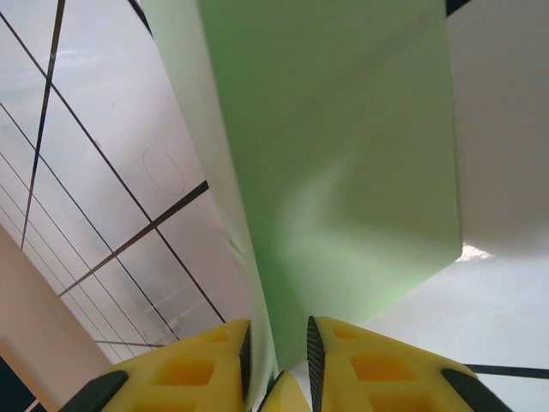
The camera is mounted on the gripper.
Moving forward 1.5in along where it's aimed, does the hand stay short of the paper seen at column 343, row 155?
nope
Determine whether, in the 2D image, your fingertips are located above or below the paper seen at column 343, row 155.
below
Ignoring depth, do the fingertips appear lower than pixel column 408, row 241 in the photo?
yep
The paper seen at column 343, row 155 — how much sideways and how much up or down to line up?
0.7in right, then 1.7in up
